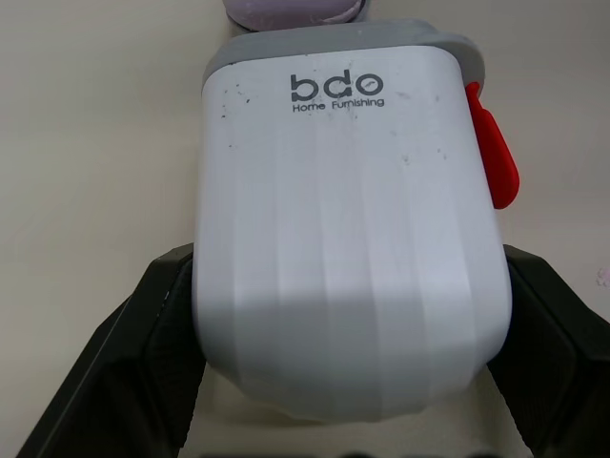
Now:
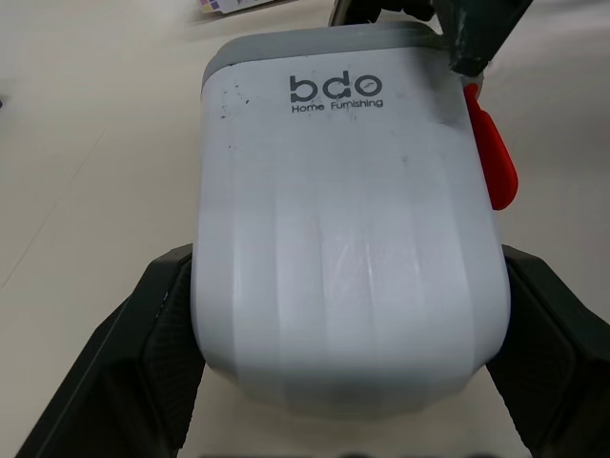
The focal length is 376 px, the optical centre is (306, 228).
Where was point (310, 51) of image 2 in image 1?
moved
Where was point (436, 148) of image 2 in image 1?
moved
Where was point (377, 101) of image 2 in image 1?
moved
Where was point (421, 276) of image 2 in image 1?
moved
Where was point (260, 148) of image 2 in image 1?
moved
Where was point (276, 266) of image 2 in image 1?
moved
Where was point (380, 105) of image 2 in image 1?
moved
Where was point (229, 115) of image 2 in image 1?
moved
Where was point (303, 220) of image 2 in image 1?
moved
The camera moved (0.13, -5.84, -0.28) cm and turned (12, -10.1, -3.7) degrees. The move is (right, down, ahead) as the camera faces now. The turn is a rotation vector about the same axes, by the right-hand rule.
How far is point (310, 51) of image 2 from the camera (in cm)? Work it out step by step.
Match in image 1: it moved, so can't triangulate
Estimated depth ≈ 8.3 cm
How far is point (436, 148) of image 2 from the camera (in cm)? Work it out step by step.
Match in image 1: it moved, so can't triangulate
Estimated depth ≈ 7.2 cm
